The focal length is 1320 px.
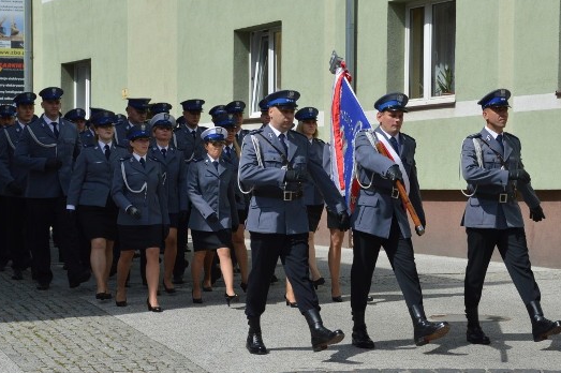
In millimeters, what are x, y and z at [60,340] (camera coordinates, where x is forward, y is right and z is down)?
(10119, -1687, 1181)

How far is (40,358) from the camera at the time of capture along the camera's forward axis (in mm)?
9166

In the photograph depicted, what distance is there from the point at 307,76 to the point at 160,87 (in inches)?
194

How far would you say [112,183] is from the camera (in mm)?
12556

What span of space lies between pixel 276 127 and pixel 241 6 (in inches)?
496

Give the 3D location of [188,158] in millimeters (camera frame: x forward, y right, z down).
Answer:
(14249, -994, -306)

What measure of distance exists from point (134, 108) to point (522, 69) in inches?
192

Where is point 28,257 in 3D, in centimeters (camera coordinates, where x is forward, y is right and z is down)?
(1503, -287, 81)

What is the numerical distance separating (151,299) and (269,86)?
1048 cm

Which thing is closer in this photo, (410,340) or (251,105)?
(410,340)

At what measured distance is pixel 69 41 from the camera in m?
27.7

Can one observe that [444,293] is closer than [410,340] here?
No

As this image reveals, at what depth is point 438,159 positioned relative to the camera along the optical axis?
700 inches

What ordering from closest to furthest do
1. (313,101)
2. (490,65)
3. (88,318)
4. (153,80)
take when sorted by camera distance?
(88,318)
(490,65)
(313,101)
(153,80)

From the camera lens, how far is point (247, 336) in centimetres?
1016

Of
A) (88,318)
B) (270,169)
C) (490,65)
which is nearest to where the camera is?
(270,169)

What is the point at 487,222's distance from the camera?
9.76m

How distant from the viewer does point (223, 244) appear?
40.4ft

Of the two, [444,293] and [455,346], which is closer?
[455,346]

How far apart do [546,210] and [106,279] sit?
5699mm

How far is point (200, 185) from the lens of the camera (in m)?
12.6

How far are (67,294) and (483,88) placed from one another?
6.32 meters

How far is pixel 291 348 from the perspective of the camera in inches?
381
